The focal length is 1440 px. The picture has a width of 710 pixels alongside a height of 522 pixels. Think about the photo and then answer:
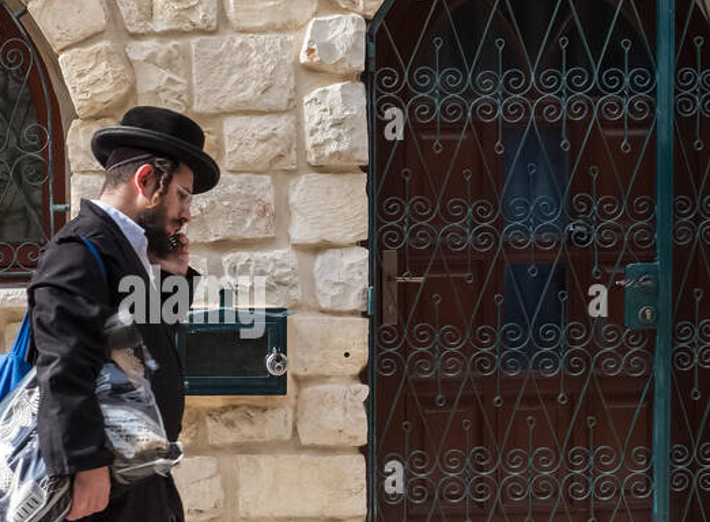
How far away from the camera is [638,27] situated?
5427 mm

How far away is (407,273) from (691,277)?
3.60ft

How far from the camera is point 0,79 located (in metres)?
5.13

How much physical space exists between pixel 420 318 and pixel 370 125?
751 mm

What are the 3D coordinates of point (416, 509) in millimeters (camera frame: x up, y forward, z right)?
(-941, 5465, 234)

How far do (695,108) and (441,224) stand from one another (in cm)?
101

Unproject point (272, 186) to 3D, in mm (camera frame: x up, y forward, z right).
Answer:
(260, 5098, -292)

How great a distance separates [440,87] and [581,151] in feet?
1.82

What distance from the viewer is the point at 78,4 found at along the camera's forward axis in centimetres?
495

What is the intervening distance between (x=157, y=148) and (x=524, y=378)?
7.78 feet

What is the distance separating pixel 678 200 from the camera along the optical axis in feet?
18.2

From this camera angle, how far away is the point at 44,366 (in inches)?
128

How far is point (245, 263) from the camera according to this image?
5.08 meters

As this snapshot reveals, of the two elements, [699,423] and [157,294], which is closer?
[157,294]

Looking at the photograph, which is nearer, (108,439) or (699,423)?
(108,439)

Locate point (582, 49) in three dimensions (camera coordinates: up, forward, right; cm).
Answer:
(76, 541, 81)

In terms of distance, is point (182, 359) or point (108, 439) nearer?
point (108, 439)

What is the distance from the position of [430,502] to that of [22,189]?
75.7 inches

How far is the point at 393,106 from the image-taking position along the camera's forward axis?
5346 millimetres

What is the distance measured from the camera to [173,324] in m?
4.86

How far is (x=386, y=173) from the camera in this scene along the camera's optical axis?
17.7 feet
